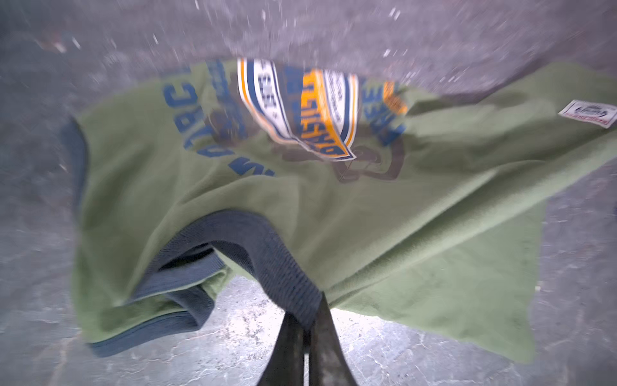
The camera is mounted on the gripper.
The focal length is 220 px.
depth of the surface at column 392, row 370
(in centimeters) about 24.0 centimeters
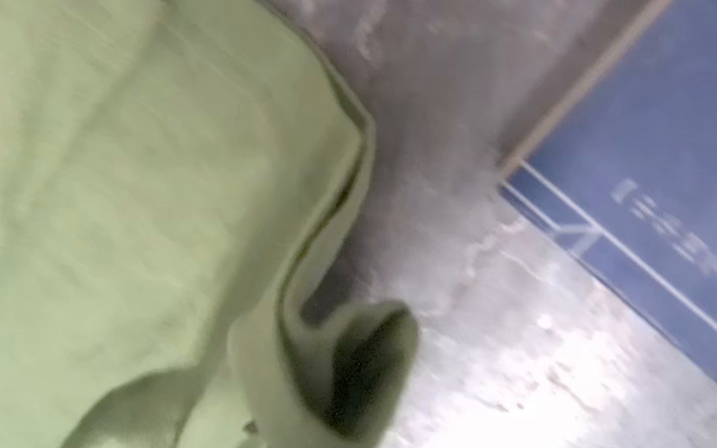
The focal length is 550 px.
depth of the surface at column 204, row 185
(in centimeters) about 14.5 centimeters
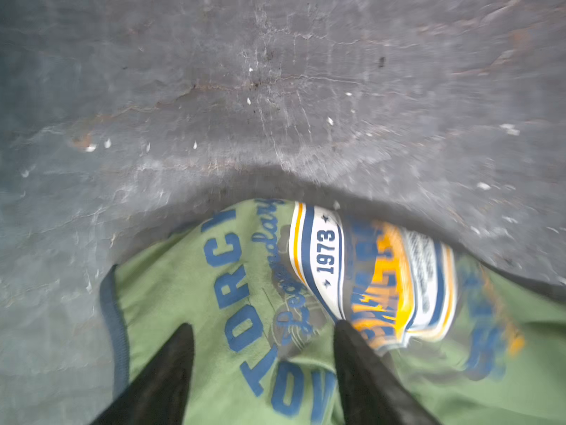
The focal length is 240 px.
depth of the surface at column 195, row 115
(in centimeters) about 19.1 centimeters
